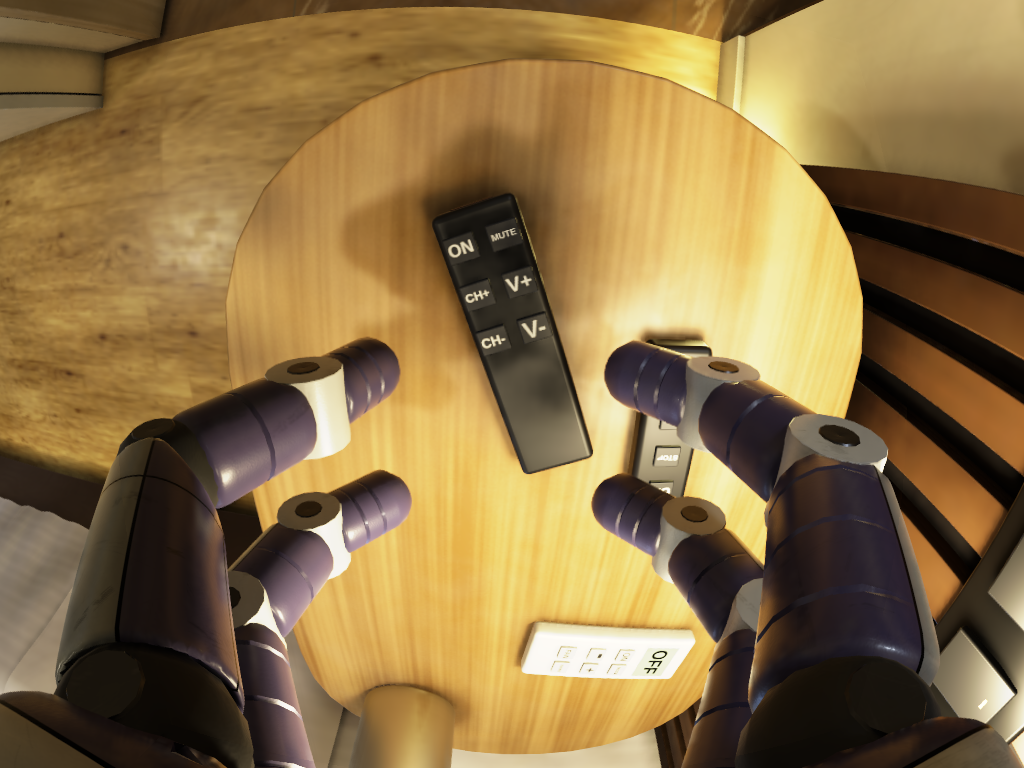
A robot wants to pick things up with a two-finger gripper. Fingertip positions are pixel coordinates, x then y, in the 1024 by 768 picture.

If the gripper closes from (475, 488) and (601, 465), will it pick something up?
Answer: No

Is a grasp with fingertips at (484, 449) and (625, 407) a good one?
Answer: No

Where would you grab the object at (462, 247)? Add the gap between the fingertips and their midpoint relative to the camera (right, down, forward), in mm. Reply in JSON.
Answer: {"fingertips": [[461, 358], [579, 323]], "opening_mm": 64, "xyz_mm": [4, -22, 260]}

